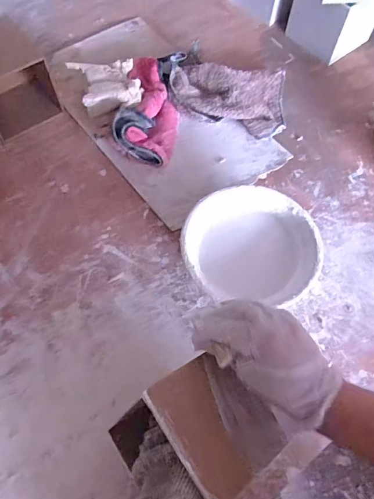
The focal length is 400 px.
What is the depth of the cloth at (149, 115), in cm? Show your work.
Edge pixels: (172, 54), (155, 166)
True size ≈ 17.6 cm
Size in pixels = √((172 - 155)² + (166 - 54)²) = 113 px
Distance from the camera = focal length · true size / size in pixels = 400 · 17.6 / 113 = 62.3 cm
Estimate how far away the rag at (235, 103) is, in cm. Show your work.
Edge pixels: (171, 93), (282, 105)
True size ≈ 18.0 cm
Size in pixels = √((282 - 171)² + (105 - 93)²) = 112 px
Distance from the camera = focal length · true size / size in pixels = 400 · 18.0 / 112 = 64.3 cm
